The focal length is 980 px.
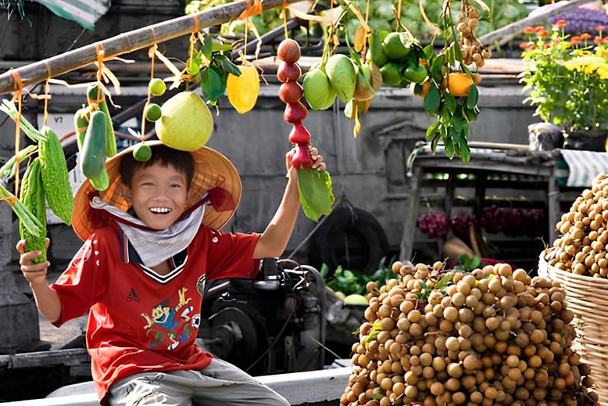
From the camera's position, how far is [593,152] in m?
6.97

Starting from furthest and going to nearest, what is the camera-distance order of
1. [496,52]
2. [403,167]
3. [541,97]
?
1. [496,52]
2. [403,167]
3. [541,97]

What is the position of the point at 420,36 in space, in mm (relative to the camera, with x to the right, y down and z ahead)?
(1260, -1808, 10637)

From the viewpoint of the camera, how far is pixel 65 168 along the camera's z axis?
2545 millimetres

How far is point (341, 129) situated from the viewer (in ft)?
28.0

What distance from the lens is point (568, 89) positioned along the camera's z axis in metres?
7.18

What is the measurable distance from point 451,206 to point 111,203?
17.6 feet

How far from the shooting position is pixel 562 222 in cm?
346

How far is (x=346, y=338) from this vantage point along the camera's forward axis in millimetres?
6606

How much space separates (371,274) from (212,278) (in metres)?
4.81

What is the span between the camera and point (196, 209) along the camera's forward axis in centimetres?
336

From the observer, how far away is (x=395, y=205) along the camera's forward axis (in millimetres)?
8786

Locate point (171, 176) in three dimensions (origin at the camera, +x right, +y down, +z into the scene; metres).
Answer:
(-0.44, -0.09, 3.24)

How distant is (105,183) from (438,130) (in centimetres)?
112

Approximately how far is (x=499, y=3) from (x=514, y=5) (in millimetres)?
185

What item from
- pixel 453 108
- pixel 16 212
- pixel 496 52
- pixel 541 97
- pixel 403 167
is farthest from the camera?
pixel 496 52

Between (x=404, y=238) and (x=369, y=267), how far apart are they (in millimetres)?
597

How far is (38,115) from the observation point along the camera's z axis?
7501 millimetres

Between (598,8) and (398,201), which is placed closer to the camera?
(398,201)

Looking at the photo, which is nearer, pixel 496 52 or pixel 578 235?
pixel 578 235

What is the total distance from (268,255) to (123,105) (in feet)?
15.6

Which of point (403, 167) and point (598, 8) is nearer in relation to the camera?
point (403, 167)

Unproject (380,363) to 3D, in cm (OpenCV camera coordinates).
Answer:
(22, 46, 283)
